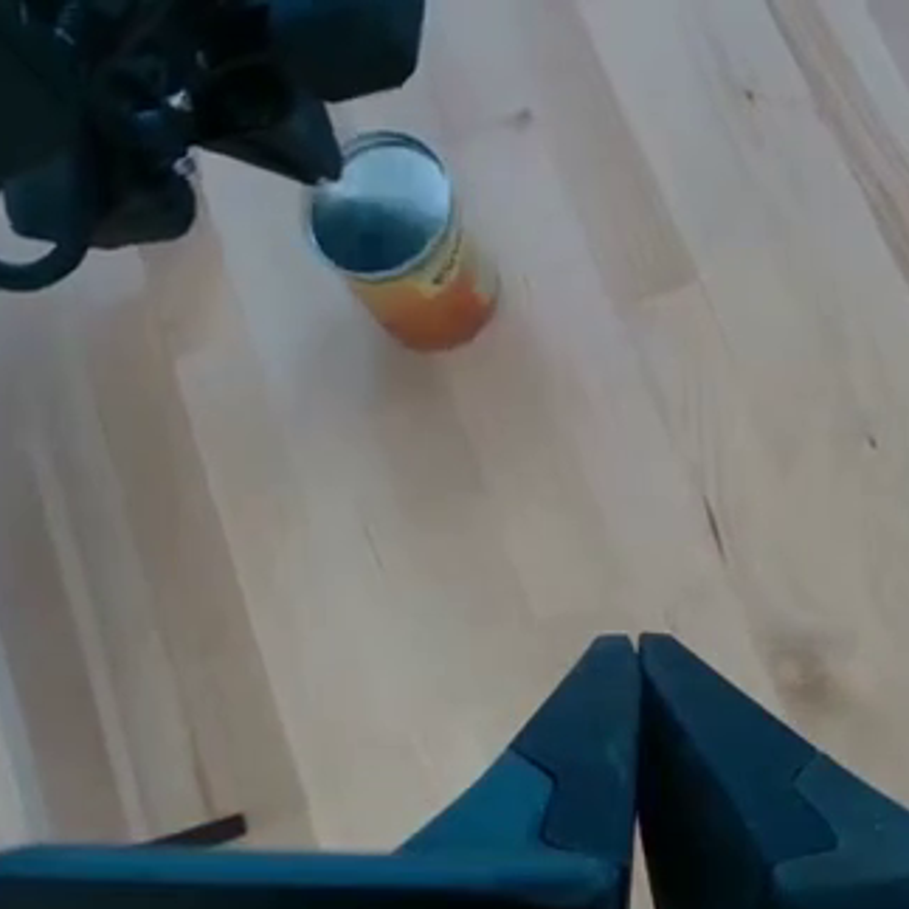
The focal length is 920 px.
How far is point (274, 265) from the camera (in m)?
0.508
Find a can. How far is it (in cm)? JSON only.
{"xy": [384, 215], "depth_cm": 39.4}
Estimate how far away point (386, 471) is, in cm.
48.0
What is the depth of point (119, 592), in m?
0.487
